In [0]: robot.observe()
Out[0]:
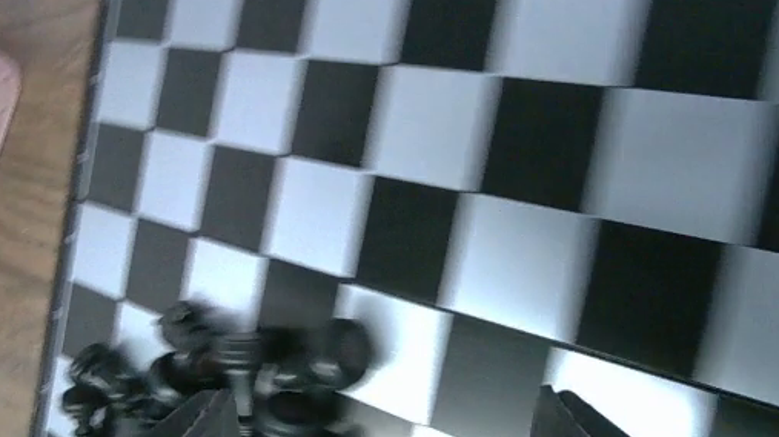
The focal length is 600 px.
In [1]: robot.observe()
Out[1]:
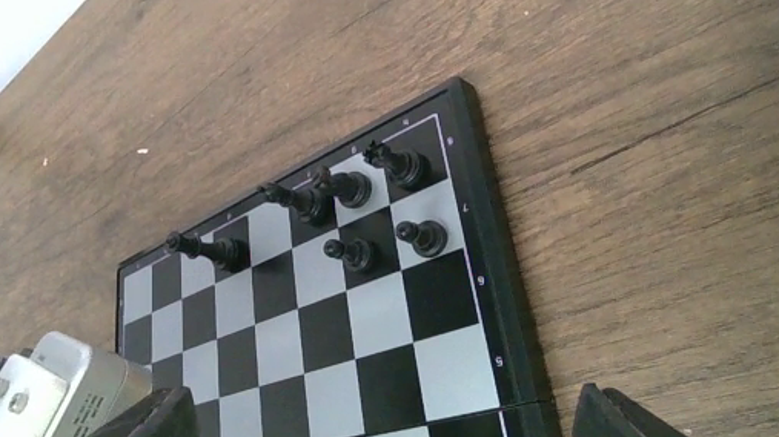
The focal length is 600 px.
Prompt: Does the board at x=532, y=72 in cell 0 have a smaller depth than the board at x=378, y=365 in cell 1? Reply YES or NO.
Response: YES.

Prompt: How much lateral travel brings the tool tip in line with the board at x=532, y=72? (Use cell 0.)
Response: 38 mm to the right.

